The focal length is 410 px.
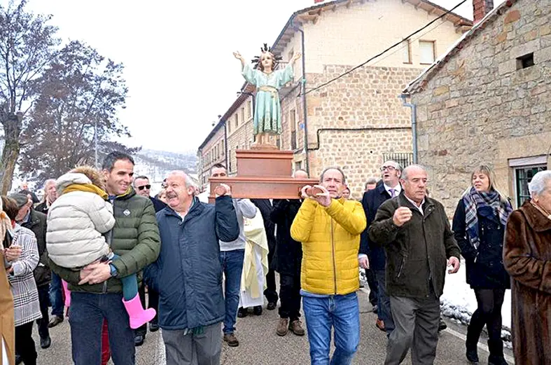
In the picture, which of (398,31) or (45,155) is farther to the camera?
(45,155)

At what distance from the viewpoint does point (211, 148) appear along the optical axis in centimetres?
4562

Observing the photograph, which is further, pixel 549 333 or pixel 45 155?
pixel 45 155

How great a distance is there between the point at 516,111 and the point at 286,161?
6132 millimetres

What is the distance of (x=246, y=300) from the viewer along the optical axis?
5871 millimetres

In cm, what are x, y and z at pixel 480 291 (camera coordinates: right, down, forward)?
(194, 103, 392)

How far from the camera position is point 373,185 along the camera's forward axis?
21.8 ft

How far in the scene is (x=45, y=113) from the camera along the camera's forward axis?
20141 millimetres

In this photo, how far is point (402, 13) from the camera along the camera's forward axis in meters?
17.9

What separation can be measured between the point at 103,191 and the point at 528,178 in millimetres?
8166

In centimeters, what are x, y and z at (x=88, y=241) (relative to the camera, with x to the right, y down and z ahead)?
(-116, 37, 258)

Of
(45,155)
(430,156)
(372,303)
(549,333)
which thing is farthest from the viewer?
(45,155)

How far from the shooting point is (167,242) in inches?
117

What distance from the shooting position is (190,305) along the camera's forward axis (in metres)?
2.88

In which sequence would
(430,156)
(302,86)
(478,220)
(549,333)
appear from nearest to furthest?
(549,333) → (478,220) → (430,156) → (302,86)

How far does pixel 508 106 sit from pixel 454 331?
535cm

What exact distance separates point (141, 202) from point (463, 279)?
5.58 metres

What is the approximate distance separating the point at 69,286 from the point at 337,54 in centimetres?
1636

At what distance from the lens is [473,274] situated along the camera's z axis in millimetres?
3918

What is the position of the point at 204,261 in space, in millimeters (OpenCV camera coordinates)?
(-508, 569, 2982)

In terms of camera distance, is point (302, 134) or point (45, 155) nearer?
point (302, 134)

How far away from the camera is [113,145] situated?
79.9ft

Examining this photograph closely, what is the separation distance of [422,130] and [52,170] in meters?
19.1
